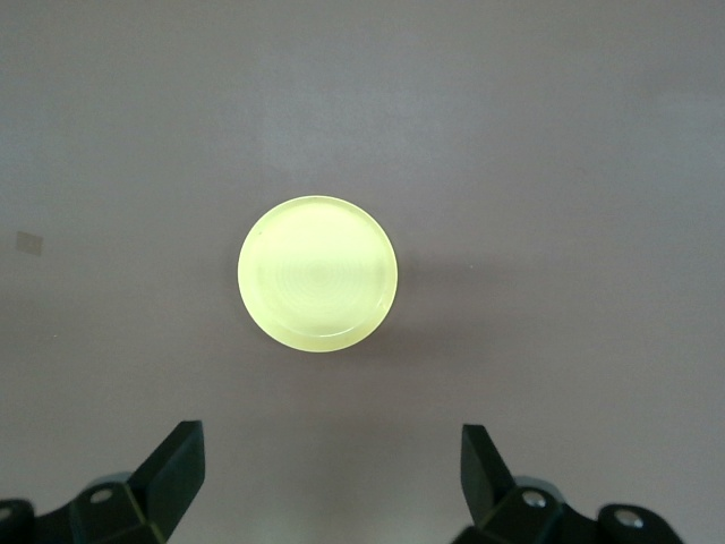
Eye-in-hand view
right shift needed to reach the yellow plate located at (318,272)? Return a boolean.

false

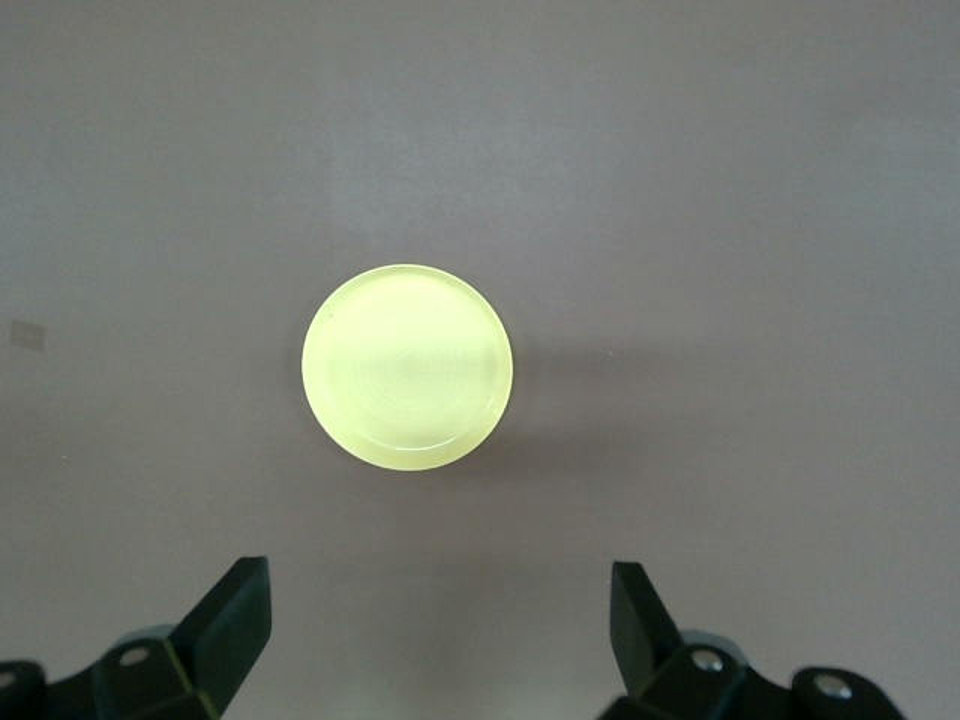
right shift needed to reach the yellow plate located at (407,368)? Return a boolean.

false

